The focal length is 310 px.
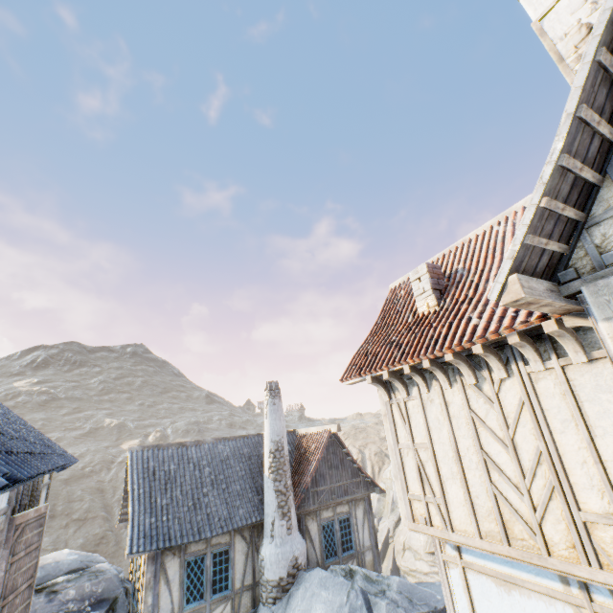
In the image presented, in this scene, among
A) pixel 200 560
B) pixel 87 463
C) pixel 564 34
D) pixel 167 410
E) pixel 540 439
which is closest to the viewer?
pixel 540 439

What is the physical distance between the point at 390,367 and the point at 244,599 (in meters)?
10.8

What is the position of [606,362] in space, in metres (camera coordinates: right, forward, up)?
(3.62, 3.69, -0.67)

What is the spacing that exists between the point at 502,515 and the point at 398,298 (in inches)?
208

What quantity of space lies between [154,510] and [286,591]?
5.21 metres

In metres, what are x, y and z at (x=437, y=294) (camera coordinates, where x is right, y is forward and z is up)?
(2.89, 6.78, 0.26)

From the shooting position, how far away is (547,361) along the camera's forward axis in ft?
13.8

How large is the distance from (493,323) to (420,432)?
2.72m

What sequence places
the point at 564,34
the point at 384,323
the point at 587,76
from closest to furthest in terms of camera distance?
the point at 587,76, the point at 564,34, the point at 384,323

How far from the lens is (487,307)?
5.18m

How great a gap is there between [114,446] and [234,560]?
53369mm

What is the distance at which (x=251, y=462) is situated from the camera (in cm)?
1366

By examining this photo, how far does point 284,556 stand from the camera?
34.6 ft

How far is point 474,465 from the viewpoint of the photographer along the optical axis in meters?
4.99

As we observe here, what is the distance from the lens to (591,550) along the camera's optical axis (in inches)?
143

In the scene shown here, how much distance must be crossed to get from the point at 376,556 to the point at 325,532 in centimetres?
294

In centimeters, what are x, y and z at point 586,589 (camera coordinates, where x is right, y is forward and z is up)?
(373, 408, -377)

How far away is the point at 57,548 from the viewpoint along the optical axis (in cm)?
2855

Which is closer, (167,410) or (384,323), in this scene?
(384,323)

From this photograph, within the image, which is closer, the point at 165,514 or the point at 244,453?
the point at 165,514

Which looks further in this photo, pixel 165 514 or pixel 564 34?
pixel 165 514

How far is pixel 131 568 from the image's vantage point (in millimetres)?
11914

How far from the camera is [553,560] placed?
12.9 feet
